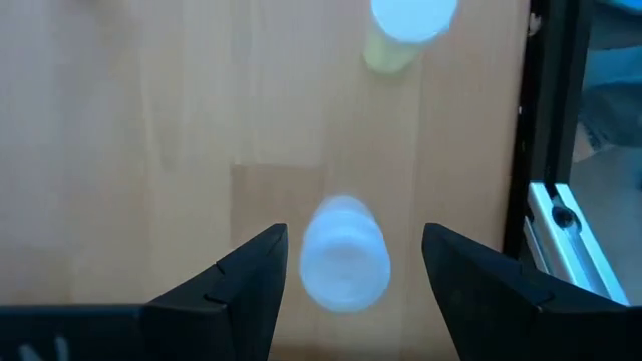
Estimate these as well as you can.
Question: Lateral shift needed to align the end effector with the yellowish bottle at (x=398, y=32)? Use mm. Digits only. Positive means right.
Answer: 13

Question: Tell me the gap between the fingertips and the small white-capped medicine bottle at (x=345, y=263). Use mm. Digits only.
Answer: 8

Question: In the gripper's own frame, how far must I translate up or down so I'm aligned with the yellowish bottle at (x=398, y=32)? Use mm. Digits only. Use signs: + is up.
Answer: 65

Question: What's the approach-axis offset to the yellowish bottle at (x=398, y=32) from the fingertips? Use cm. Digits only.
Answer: 1.2

